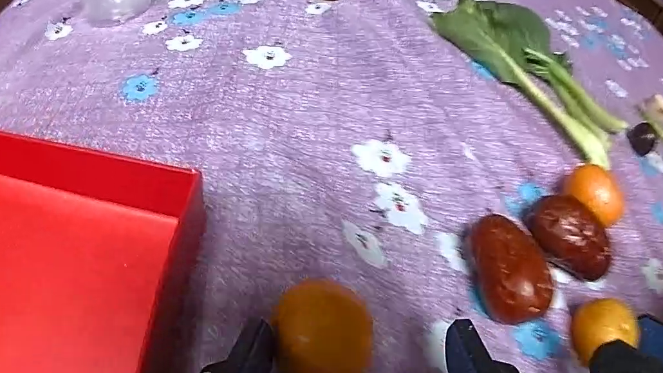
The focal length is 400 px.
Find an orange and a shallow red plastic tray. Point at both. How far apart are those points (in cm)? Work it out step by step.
Orange: at (323, 323), depth: about 11.0 cm
Shallow red plastic tray: at (26, 271), depth: about 11.5 cm
Offset across the image: about 12.2 cm
Depth offset = 11.5 - 11.0 = 0.5 cm
Total distance = sqrt(offset across the image^2 + depth offset^2) = sqrt(12.2^2 + 0.5^2) = 12.2 cm
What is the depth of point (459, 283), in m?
0.163
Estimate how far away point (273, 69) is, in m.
0.206
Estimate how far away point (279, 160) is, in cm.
17.3
